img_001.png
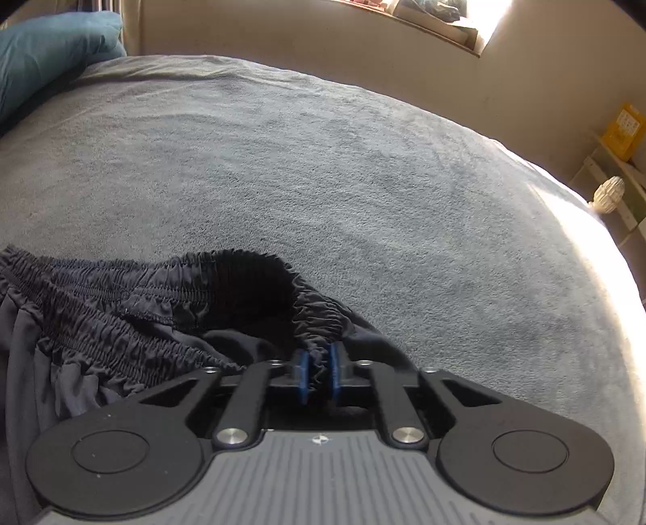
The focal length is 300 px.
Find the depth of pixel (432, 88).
95.8 cm.
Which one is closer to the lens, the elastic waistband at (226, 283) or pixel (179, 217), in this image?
The elastic waistband at (226, 283).
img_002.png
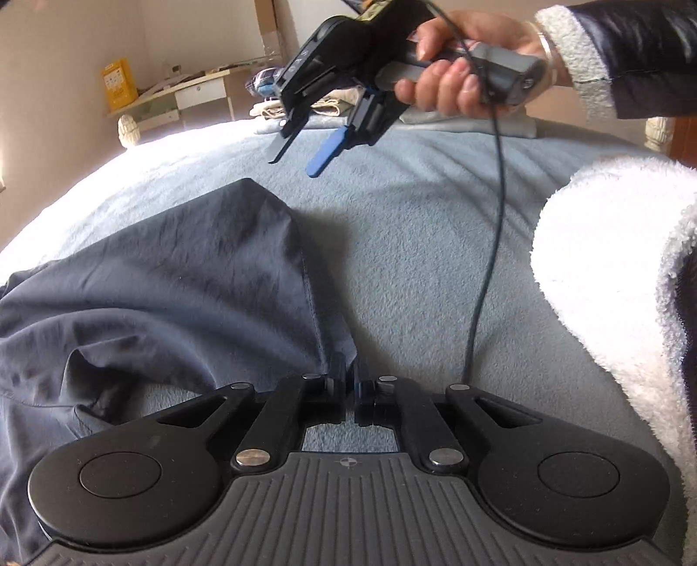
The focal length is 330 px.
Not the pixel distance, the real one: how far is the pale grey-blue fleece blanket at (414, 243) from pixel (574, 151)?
39.1 cm.
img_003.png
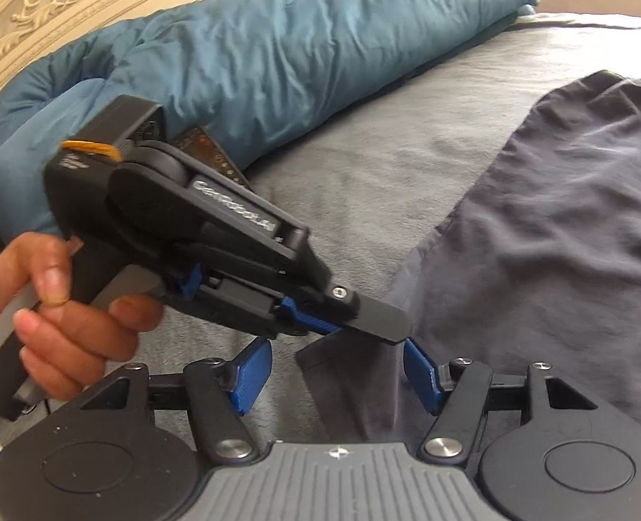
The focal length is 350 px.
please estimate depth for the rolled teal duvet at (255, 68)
43.2 cm.
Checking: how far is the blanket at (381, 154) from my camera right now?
38.3 cm.
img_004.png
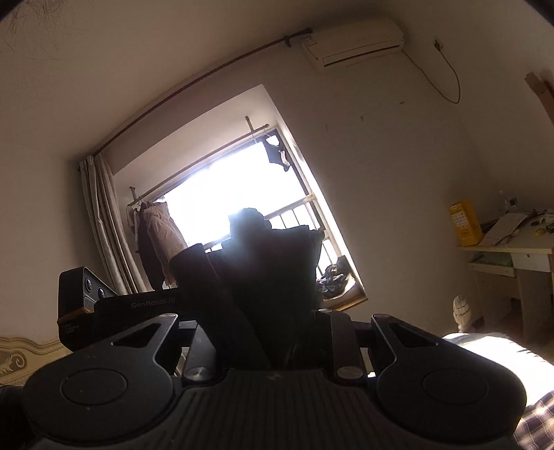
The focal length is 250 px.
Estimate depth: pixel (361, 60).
147.7 cm.
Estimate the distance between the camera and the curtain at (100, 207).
171.3 cm.
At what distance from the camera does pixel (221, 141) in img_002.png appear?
59.2 cm.
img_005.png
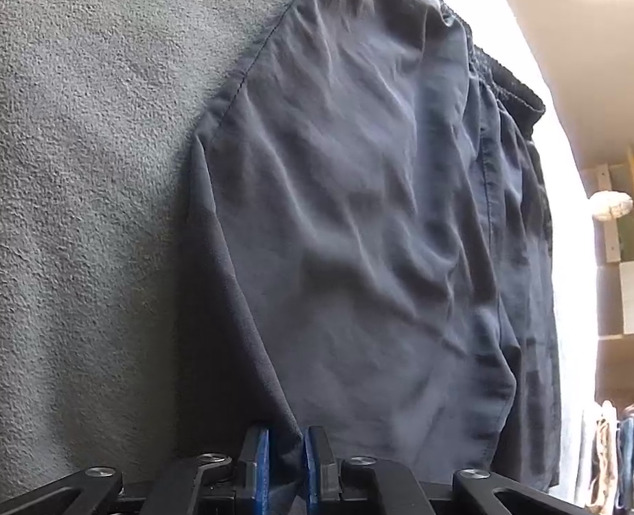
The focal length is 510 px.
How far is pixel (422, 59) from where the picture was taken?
38.4 cm.
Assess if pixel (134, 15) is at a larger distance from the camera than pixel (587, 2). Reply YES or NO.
NO.
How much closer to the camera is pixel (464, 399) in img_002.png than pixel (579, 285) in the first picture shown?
22.1 cm.
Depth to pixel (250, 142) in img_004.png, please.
211.3 cm.
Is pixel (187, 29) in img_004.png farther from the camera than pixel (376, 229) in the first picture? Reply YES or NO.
YES.
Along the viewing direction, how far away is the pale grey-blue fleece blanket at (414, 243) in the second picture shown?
24.9 cm.
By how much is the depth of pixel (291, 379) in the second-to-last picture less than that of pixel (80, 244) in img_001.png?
12.6 cm.
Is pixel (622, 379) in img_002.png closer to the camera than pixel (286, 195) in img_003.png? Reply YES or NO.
YES.
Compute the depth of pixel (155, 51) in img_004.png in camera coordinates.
125.6 cm.
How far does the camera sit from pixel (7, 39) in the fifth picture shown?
12.5 cm.
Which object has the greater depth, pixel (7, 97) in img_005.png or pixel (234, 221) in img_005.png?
Pixel (234, 221) in img_005.png.
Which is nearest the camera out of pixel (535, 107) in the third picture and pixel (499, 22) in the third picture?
Pixel (535, 107) in the third picture.
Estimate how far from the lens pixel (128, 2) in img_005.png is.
16.9 cm.
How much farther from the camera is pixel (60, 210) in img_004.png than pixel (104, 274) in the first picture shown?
133.3 cm.
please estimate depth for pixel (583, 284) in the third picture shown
16.8 cm.
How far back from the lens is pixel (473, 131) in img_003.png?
33.6 cm.
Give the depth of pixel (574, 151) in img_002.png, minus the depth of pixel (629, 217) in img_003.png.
22.5 cm.
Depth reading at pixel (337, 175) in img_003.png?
39.3 cm.
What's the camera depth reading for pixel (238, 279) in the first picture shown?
15.9 cm.
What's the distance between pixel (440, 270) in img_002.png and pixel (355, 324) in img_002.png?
7.5 cm.
